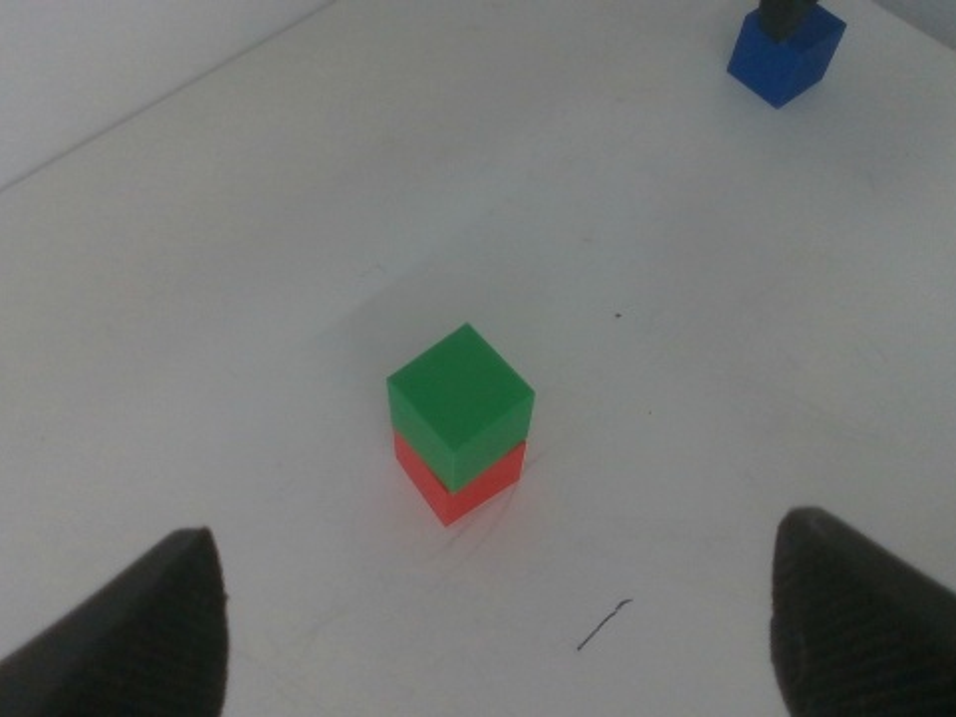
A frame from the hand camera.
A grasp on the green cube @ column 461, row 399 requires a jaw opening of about 6.4 cm.
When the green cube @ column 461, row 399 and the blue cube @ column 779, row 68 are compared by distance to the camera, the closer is the green cube.
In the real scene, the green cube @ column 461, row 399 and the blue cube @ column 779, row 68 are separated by 38.3 cm, point to point.
